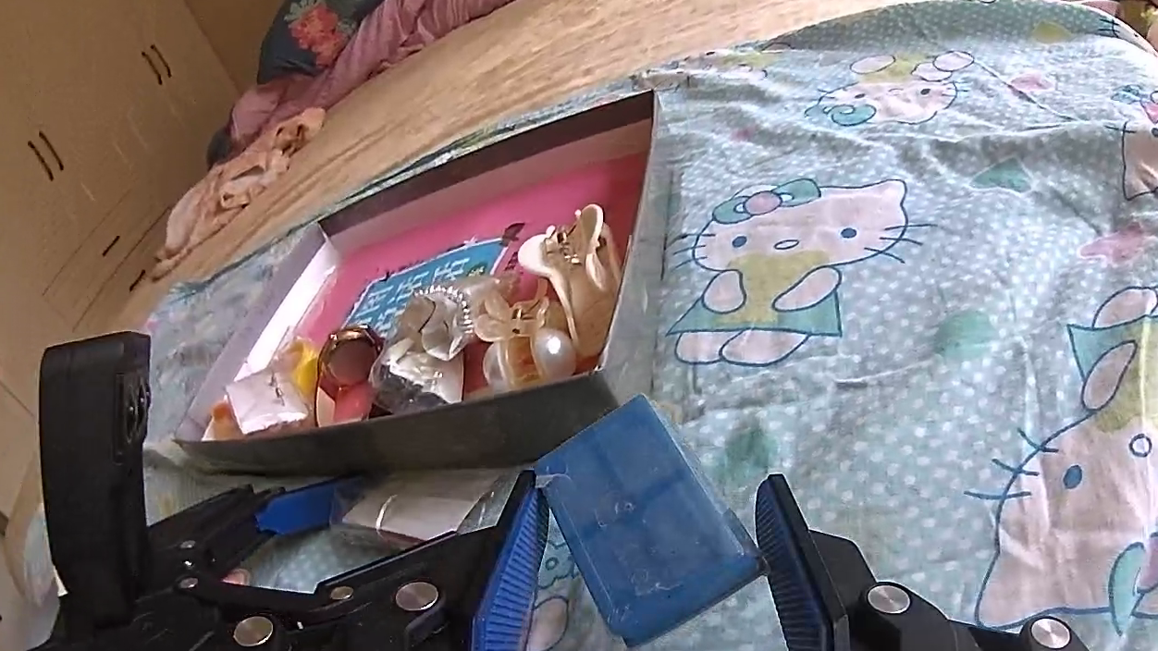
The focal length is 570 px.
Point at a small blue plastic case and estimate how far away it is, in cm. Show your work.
Pixel: (648, 532)
Opposite edges: (575, 562), (707, 480)
Span in the image = √((707 − 575)² + (562 − 480)²) = 155 px
Physical span ≈ 3.0 cm
Depth = focal length × physical span / span in the image = 570 × 3.0 / 155 = 11.0 cm
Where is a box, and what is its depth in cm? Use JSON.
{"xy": [551, 168], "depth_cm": 36.0}
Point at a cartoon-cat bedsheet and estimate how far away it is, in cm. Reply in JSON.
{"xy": [1034, 331], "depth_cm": 16.1}
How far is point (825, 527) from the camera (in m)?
0.146
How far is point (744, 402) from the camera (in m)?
0.187
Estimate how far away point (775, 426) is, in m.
0.175
